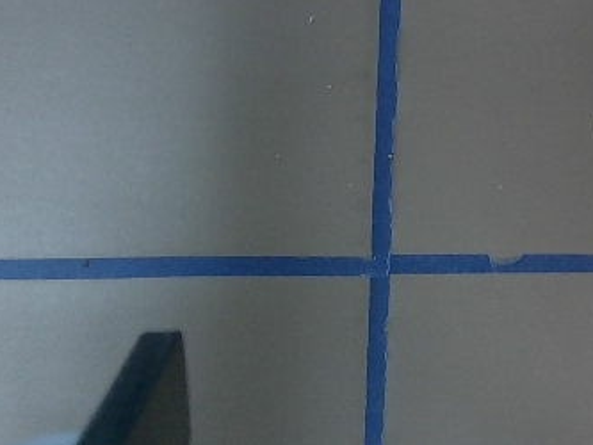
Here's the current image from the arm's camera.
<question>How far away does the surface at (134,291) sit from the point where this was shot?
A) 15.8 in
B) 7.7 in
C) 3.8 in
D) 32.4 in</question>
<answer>A</answer>
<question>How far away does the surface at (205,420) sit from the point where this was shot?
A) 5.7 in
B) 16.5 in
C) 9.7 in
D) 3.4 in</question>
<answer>B</answer>
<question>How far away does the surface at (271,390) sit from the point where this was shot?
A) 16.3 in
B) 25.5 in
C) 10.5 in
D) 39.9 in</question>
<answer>A</answer>
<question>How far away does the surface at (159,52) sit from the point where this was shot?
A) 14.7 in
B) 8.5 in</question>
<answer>A</answer>
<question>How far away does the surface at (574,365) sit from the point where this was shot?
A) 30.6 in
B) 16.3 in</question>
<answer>B</answer>
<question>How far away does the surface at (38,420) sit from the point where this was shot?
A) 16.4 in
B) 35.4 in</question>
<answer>A</answer>
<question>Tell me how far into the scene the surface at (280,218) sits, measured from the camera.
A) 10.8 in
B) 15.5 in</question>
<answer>B</answer>
